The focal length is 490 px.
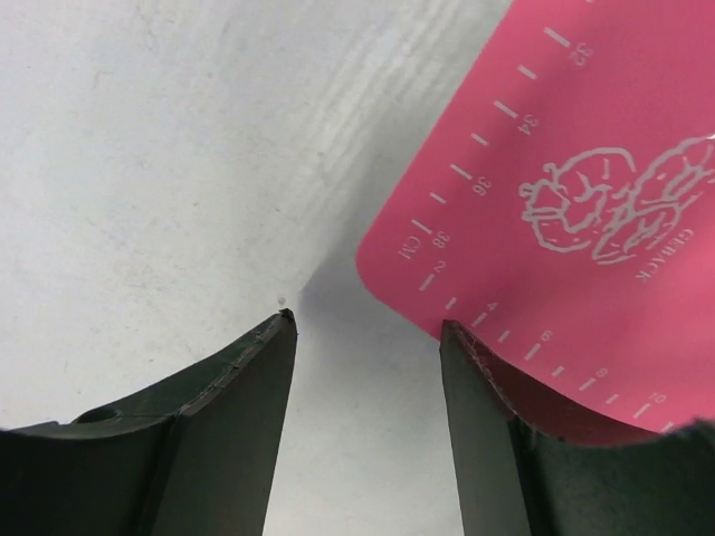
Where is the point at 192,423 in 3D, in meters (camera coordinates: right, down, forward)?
(-0.025, 0.024, 0.074)

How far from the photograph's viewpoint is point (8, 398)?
229 mm

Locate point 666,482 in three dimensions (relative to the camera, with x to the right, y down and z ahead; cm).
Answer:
(2.3, 1.6, 3.4)

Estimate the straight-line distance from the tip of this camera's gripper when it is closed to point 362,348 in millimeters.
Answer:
14

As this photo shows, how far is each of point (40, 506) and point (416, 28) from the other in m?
0.12

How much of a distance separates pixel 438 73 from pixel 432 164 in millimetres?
23

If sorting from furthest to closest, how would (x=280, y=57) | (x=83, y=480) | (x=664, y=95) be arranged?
(x=280, y=57) → (x=664, y=95) → (x=83, y=480)

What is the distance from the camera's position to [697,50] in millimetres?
101

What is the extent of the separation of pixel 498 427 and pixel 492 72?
0.09 meters

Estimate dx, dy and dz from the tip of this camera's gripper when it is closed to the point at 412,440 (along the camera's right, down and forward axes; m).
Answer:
(0.017, 0.043, 0.022)

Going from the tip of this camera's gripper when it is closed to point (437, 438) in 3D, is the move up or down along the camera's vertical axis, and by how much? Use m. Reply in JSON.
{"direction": "down", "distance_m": 0.041}

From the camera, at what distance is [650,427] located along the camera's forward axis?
14.4 cm

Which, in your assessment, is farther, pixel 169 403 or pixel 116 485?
pixel 169 403

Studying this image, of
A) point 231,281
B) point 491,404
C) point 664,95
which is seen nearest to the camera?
point 491,404

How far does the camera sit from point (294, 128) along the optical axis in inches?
5.37

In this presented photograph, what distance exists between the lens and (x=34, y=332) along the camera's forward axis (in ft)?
0.67

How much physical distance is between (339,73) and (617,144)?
7.2 centimetres

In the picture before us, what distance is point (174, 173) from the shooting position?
153 millimetres

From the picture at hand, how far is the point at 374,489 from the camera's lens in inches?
7.37

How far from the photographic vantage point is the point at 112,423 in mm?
71

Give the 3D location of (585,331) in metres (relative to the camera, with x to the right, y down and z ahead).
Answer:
(0.067, 0.018, 0.137)

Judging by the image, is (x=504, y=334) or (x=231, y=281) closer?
(x=504, y=334)

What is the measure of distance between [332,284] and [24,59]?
116 mm

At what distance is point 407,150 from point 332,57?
30 mm

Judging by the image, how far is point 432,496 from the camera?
180 millimetres

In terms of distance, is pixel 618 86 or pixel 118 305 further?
pixel 118 305

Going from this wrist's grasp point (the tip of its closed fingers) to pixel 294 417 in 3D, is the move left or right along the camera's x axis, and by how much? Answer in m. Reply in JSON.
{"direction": "left", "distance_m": 0.026}
